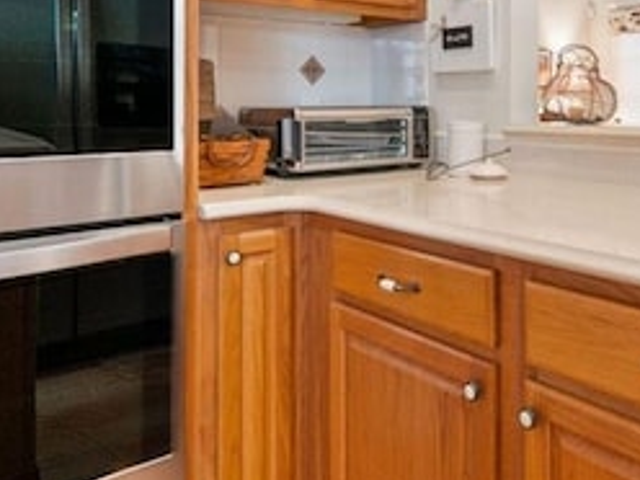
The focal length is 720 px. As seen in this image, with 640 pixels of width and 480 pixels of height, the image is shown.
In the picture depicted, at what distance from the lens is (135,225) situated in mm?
1420

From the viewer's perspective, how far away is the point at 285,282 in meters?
1.60

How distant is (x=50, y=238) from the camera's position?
1.34m

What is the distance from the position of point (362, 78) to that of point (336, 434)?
119cm

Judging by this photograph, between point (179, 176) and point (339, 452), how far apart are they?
64 centimetres

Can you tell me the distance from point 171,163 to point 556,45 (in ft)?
20.3

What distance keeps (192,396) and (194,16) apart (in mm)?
736

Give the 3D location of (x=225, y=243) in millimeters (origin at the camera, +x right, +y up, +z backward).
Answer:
(-176, 3, -1526)

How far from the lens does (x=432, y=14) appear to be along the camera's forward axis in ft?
6.75

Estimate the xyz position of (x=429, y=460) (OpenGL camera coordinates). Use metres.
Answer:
(0.20, -0.37, -1.31)

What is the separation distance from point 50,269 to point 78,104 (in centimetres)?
29

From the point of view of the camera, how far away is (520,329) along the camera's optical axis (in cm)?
109

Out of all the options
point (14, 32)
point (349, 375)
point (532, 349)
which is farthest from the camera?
point (349, 375)

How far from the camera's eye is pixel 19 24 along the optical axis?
1.28 metres

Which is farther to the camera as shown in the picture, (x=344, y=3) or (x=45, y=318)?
(x=344, y=3)

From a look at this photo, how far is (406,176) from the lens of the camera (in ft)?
6.25

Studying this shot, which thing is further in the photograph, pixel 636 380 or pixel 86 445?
pixel 86 445

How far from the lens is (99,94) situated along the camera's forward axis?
1360 mm

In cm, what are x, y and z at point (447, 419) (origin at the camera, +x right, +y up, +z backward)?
(22, -29, -126)

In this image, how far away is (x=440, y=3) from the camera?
2029mm

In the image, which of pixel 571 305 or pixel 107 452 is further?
pixel 107 452

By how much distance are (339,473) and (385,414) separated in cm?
24

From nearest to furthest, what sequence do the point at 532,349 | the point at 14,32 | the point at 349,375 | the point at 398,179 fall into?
the point at 532,349 < the point at 14,32 < the point at 349,375 < the point at 398,179
